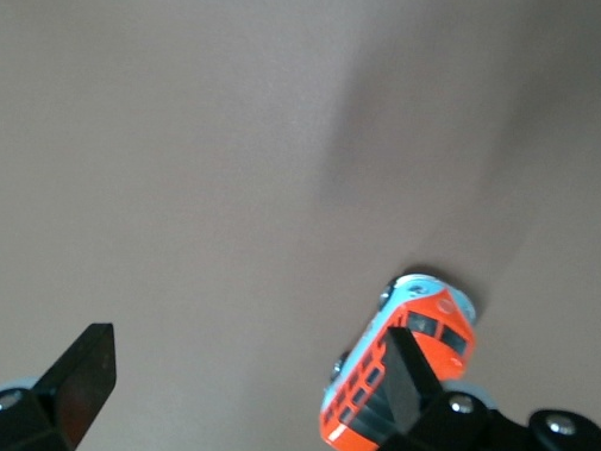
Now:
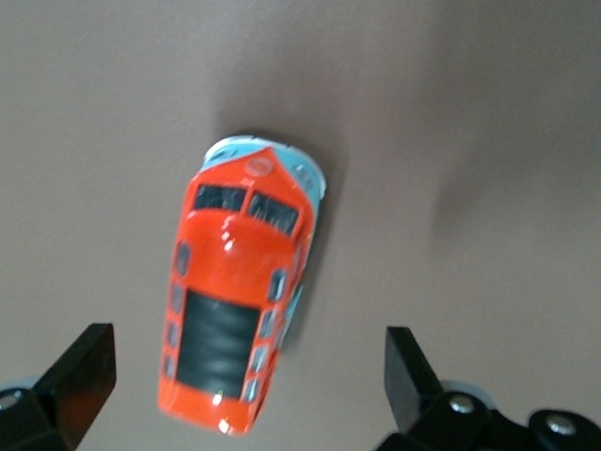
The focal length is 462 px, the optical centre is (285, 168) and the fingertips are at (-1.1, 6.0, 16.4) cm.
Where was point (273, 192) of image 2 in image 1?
[454, 326]
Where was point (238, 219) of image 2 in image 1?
[434, 342]
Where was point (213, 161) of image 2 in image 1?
[412, 292]
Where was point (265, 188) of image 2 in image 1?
[450, 323]
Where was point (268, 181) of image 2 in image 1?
[451, 318]
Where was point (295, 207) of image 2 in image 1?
[466, 339]
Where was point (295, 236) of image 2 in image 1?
[466, 357]
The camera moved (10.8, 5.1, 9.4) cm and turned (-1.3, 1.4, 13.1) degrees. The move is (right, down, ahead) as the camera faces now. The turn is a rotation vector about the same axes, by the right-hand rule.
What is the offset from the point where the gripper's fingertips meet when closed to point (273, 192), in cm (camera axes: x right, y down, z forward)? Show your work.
In image 1: (454, 326)
Lens distortion: small
With the camera's turn undone = (454, 326) rotated by (1.3, -1.4, -13.1) degrees = (470, 273)
Shift in x = 470 − 273 = 197 px
Pixels from centre = 470 − 285 = 185 px
Depth = (focal length × move right − pixels from centre × move ahead) ÷ shift = (462 × 10.8 − 185 × 9.4) ÷ 197 = (4989.6 − 1739) ÷ 197 = 3250.6 ÷ 197 = 16.5 cm
Right of the camera = (x − centre x) × depth ÷ focal length = (273 − 285) × 16.5 ÷ 462 = -0.4 cm
Down from the camera = (y − centre y) × depth ÷ focal length = (192 − 168) × 16.5 ÷ 462 = 0.9 cm
From the fingertips = (right, down, depth) − fingertips = (-0.4, 0.9, 16.5) − (-1.1, 6.0, 16.4) = (0.7, -5.1, 0.1) cm
Between the fingers? no
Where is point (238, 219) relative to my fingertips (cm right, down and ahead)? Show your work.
In image 1: (434, 342)
Lens distortion: small
With the camera's turn undone = (434, 342) rotated by (1.3, -1.4, -13.1) degrees = (454, 293)
Shift in x = 454 − 238 = 216 px
Pixels from centre = 454 − 285 = 169 px
Depth = (focal length × move right − pixels from centre × move ahead) ÷ shift = (462 × 10.8 − 169 × 9.4) ÷ 216 = (4989.6 − 1588.6) ÷ 216 = 3401 ÷ 216 = 15.7 cm
Right of the camera = (x − centre x) × depth ÷ focal length = (238 − 285) × 15.7 ÷ 462 = -1.6 cm
Down from the camera = (y − centre y) × depth ÷ focal length = (219 − 168) × 15.7 ÷ 462 = 1.7 cm
From the fingertips = (right, down, depth) − fingertips = (-1.6, 1.7, 15.7) − (-1.1, 6.0, 16.4) = (-0.5, -4.3, -0.7) cm
Between the fingers? no
